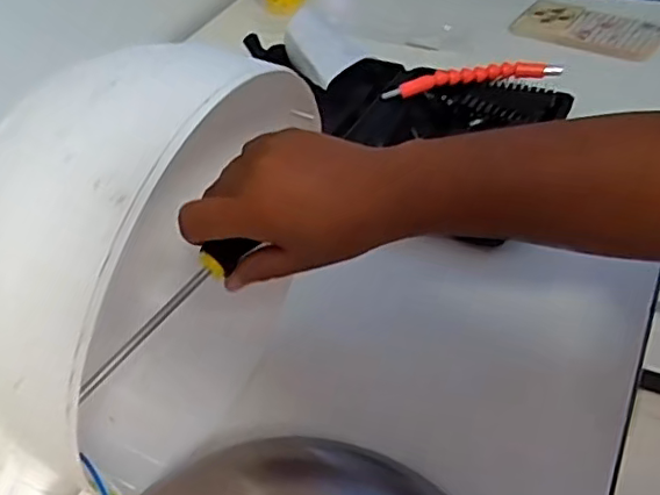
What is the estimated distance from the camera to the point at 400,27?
85.7cm

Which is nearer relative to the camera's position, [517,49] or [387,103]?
[387,103]

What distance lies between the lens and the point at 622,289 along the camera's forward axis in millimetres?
495

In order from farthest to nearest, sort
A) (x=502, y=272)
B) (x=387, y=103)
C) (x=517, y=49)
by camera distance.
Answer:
1. (x=517, y=49)
2. (x=387, y=103)
3. (x=502, y=272)

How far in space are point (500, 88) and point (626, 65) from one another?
0.208m

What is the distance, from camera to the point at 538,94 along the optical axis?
64.9 centimetres

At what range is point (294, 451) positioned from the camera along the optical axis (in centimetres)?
37.6

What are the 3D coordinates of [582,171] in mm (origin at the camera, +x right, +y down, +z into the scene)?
(132, -40, 354)

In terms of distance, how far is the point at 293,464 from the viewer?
37.0 cm

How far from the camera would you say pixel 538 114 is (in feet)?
2.144

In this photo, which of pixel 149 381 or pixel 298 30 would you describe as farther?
pixel 298 30

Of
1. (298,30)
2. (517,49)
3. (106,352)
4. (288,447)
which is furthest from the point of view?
(517,49)

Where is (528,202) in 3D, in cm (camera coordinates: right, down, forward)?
(10.4, -2.4, 35.6)

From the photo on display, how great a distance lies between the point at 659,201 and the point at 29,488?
0.347m

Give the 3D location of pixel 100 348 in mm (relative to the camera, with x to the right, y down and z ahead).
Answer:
(-154, 68, 454)

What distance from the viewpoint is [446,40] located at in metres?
0.826

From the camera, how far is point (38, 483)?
1.043 feet

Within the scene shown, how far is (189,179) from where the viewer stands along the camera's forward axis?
19.84 inches

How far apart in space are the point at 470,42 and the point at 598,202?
519 millimetres

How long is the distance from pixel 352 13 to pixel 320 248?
60.8 centimetres

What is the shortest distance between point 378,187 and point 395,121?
0.346 meters

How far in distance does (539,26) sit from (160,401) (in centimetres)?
61.9
